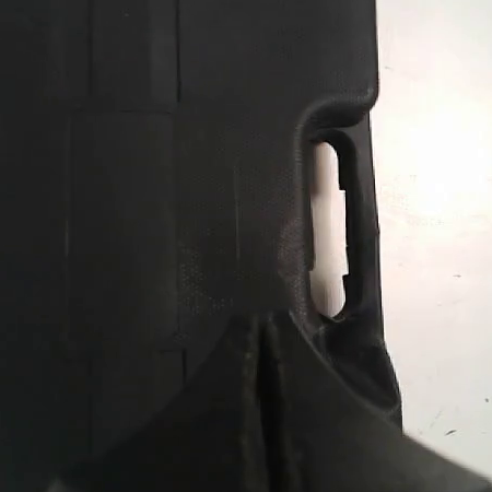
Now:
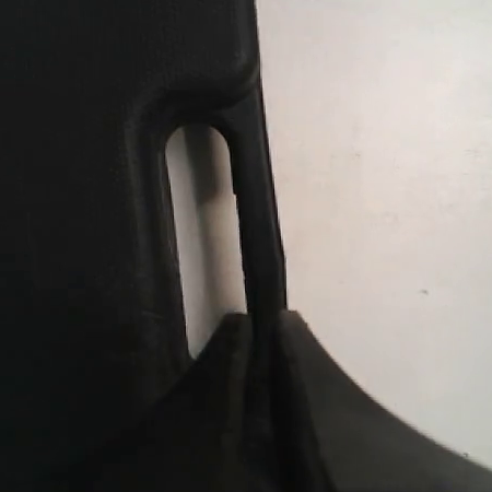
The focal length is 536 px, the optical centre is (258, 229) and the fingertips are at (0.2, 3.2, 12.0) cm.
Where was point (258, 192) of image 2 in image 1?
[366, 186]
